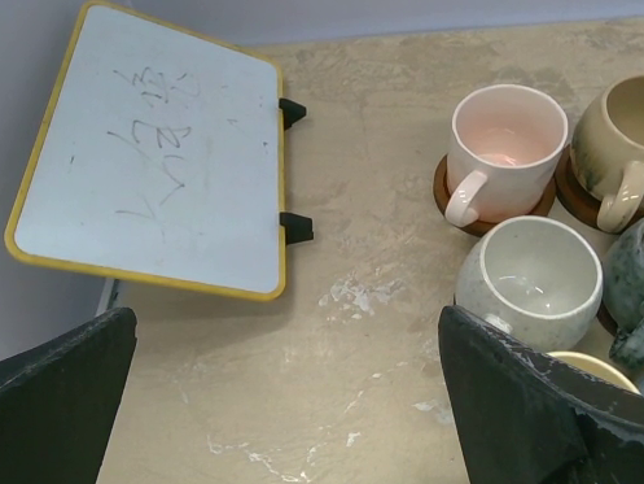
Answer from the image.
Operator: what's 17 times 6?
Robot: 102
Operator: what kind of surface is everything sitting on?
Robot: It's a beige, mottled surface with some pale worn-looking patches.
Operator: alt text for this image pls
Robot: Gripper view of mugs and a small whiteboard
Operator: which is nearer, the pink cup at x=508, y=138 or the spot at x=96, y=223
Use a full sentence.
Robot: Of the spot at x=96, y=223 and the pink cup at x=508, y=138, the one nearer the lens is the spot at x=96, y=223.
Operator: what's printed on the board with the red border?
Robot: The board's border is yellow, not red, and it just has dark handwritten-looking scribbles on it.
